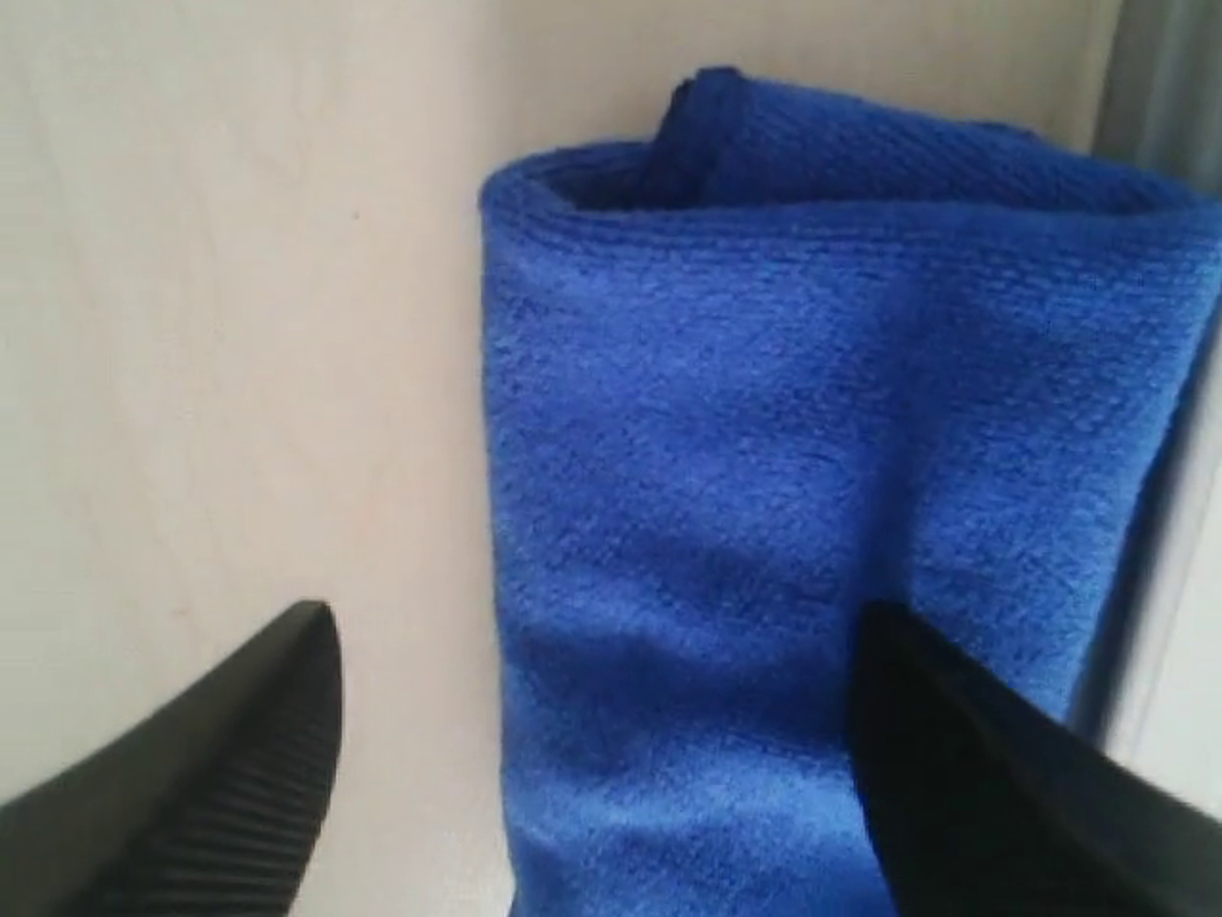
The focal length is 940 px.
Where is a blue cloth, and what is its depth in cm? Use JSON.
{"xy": [764, 457], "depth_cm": 11.4}
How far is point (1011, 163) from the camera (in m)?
0.10
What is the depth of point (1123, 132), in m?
0.12
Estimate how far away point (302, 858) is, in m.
0.11
